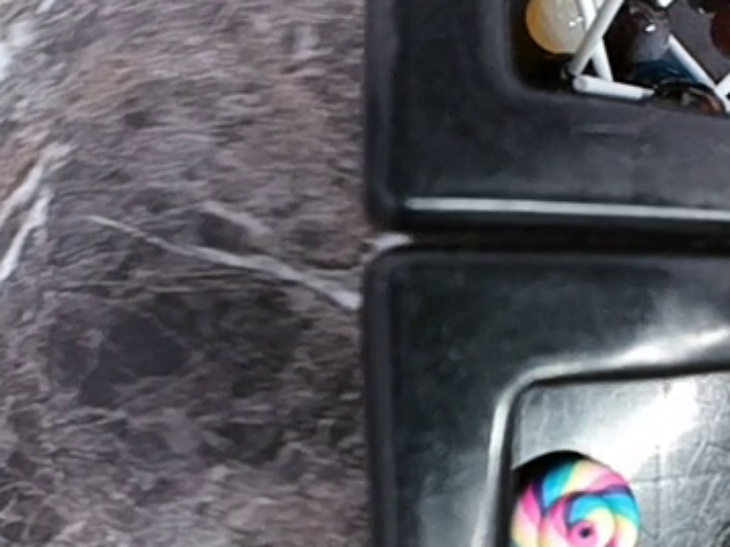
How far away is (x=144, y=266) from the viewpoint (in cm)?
17.2

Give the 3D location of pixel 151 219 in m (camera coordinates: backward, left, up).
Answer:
(-0.172, 0.054, 0.014)

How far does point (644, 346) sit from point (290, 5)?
14.9 centimetres

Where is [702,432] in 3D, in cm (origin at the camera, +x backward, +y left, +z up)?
(-13.0, -6.9, -3.2)

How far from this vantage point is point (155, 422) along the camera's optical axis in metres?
0.169

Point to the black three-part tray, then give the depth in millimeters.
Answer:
(611,179), 48 millimeters

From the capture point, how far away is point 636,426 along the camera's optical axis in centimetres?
13.0

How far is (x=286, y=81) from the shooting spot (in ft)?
0.561

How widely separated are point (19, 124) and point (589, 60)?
14.8 centimetres

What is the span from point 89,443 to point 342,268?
0.080m

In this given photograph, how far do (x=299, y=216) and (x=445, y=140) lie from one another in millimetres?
123

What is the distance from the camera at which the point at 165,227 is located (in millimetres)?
172

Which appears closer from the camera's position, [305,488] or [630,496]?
[630,496]

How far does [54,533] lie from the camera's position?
0.170 m

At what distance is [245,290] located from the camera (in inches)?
6.63

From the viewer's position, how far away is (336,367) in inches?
6.49
